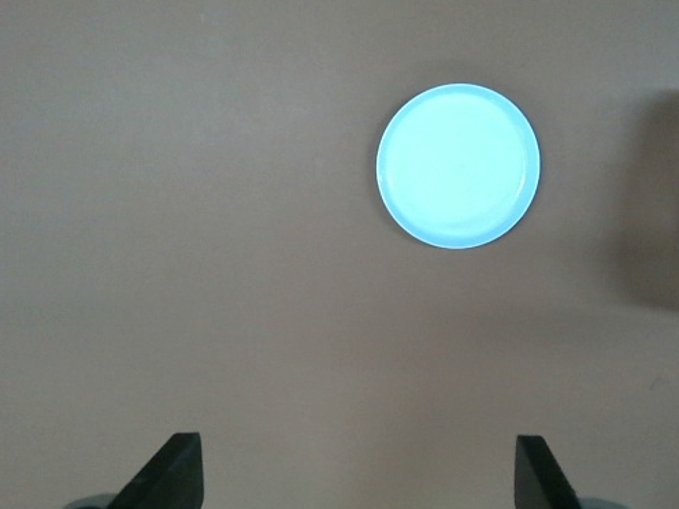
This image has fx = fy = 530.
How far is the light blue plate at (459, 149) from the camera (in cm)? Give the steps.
Actual size ≈ 18.6 cm
Edges: (400, 224), (517, 107)
Size in pixels = sqrt((517 - 400)^2 + (224 - 107)^2) = 165 px
Depth = focal length * actual size / size in pixels = 530 * 18.6 / 165 = 59.7 cm
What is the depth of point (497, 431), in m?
0.685
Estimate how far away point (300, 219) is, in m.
0.642
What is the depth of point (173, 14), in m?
0.604
